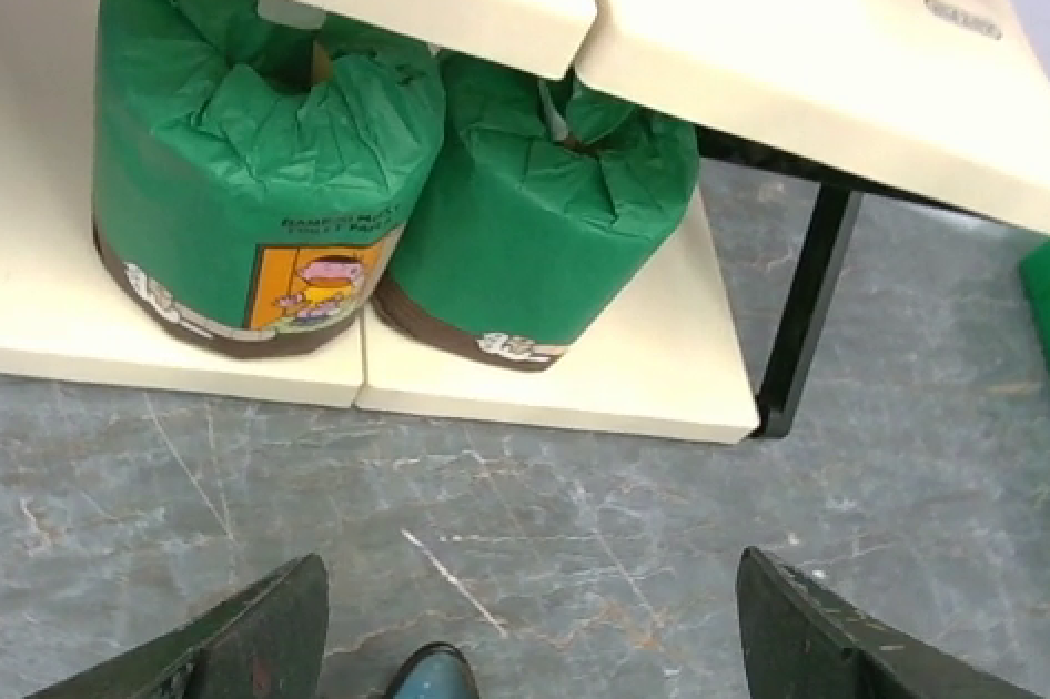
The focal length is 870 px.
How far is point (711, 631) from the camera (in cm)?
45.8
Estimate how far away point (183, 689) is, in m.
0.09
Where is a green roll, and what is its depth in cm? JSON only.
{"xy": [265, 149], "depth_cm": 27.1}
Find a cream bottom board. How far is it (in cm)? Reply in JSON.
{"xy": [658, 369], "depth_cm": 47.8}
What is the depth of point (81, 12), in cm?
39.5
